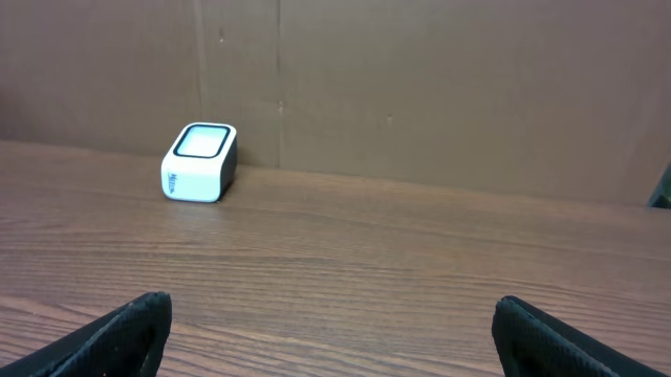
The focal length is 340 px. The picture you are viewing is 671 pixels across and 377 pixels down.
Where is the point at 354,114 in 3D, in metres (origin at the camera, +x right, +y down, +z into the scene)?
(0.039, -0.126, 0.591)

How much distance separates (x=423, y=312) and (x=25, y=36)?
2.662 feet

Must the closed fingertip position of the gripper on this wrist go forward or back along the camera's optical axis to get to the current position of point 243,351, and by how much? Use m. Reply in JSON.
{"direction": "forward", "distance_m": 0.194}

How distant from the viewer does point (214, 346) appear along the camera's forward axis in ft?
0.957

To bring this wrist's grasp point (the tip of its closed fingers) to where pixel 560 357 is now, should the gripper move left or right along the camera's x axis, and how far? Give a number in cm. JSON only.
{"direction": "right", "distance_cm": 4.6}

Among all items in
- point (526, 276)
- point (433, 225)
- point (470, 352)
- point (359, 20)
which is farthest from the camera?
point (359, 20)

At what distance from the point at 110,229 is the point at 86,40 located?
390mm

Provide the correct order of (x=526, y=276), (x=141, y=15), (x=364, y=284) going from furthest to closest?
(x=141, y=15) → (x=526, y=276) → (x=364, y=284)

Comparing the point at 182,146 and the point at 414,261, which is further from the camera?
the point at 182,146

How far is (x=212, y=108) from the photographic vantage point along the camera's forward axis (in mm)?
622

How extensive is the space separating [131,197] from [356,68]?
40.8cm

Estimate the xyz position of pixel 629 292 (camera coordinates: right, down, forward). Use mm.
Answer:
(342, 122, 387)

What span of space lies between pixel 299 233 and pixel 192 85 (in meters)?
0.354

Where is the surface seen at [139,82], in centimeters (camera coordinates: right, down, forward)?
(-35.4, -19.3, 62.0)

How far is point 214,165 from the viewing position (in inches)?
19.47

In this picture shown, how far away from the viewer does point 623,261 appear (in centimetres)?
44.3

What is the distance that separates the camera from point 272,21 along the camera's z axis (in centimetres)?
54.6

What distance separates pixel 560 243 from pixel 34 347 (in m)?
0.601

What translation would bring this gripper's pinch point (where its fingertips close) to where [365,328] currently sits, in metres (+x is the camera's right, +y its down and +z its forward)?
(0.031, 0.098, 0.224)

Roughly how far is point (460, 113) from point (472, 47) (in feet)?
0.337

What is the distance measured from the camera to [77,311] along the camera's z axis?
1.033 feet

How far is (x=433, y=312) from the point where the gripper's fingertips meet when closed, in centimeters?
28.3

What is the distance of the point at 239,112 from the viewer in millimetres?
618

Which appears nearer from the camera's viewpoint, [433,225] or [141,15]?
[433,225]

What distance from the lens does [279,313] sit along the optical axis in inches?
12.93

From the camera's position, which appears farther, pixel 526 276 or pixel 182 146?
pixel 182 146

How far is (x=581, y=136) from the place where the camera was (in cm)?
55.5
